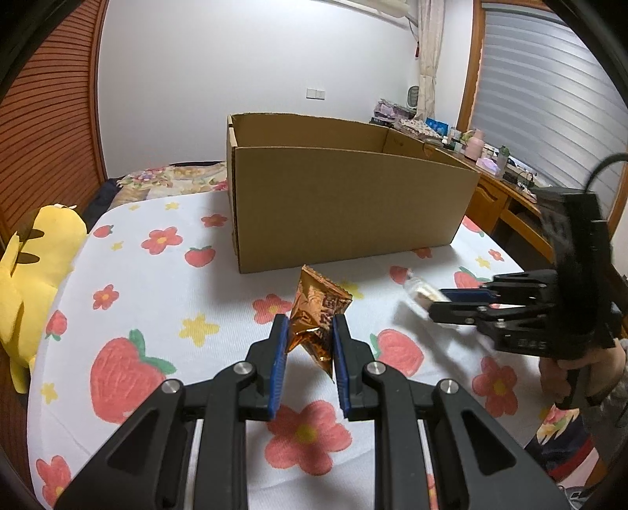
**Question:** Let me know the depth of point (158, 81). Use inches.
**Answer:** 46.0 inches

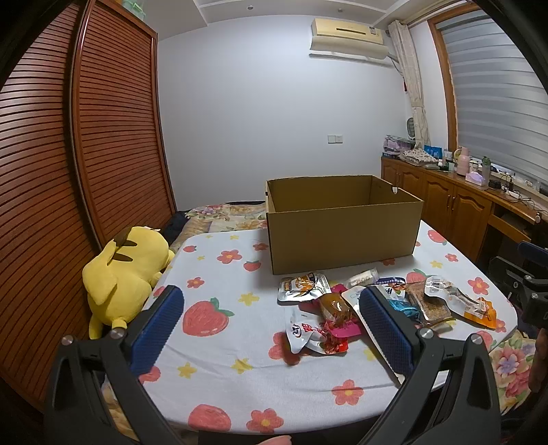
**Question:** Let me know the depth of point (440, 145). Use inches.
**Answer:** 57.7 inches

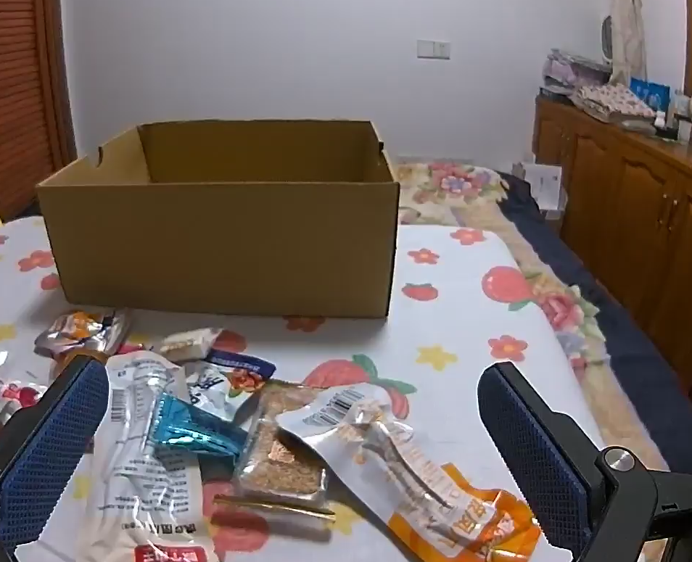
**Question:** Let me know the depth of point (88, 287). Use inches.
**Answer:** 14.1 inches

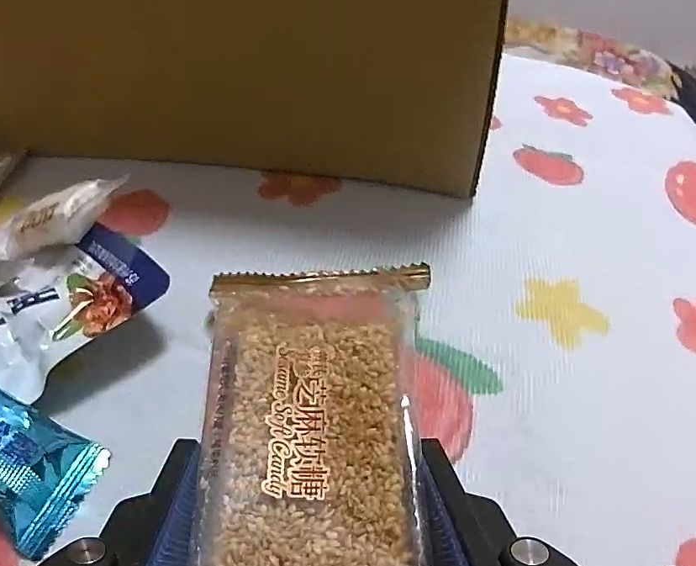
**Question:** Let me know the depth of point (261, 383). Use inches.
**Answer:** 4.3 inches

